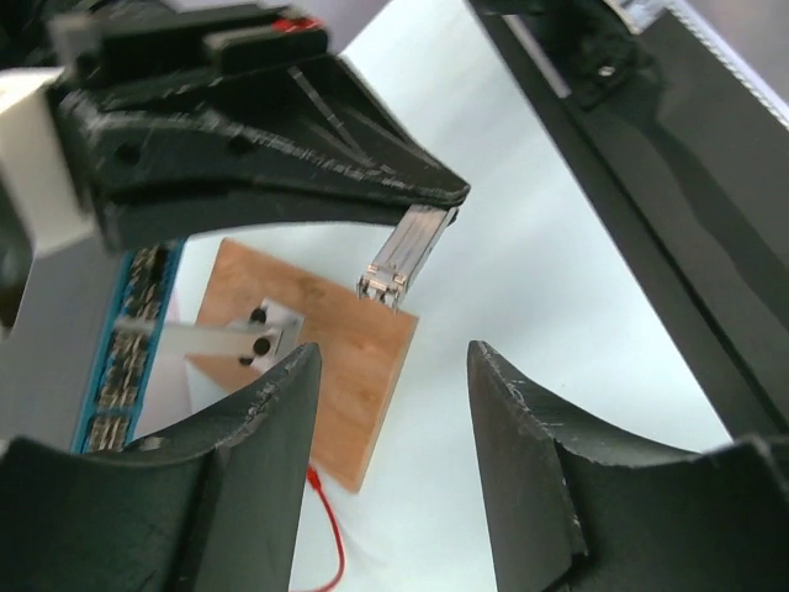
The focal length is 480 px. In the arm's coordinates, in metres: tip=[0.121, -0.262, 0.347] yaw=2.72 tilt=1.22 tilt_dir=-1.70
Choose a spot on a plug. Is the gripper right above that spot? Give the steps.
Plug: pixel (408, 253)
Where the gripper would land: (642, 394)
Gap right in the image ≈ 0.003 m
Gap up in the image ≈ 0.034 m
Image right, in the arm's axes = (cos(yaw), sin(yaw)) = (cos(2.72), sin(2.72)) = (-0.912, 0.409)
Image up, in the arm's axes = (-sin(yaw), cos(yaw)) = (-0.409, -0.912)
Move = gap right × image right + gap up × image up = 0.003 × (-0.912, 0.409) + 0.034 × (-0.409, -0.912) = (-0.017, -0.030) m
New position = tip + move = (0.121, -0.262) + (-0.017, -0.030) = (0.104, -0.292) m
Distance to move = √((-0.017)² + (-0.030)²) = 0.034 m
Lined up (within 0.02 m)? 0.034 ≥ 0.02, so no
